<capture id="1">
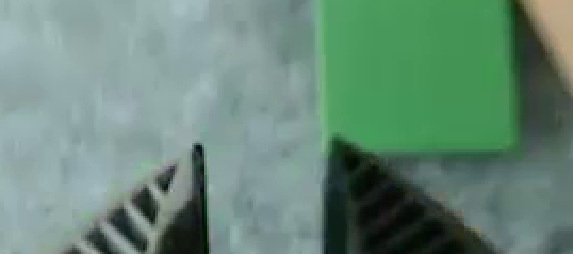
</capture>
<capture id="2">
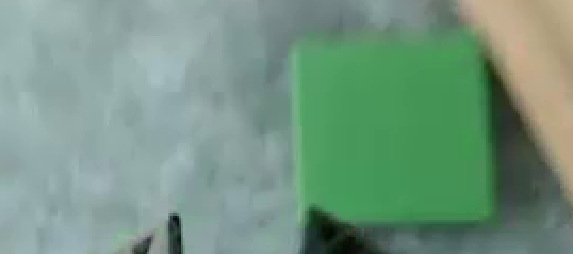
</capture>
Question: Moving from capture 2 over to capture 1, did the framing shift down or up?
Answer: Down.

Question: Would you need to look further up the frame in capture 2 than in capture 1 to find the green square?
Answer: No.

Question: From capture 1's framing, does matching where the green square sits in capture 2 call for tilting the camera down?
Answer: No.

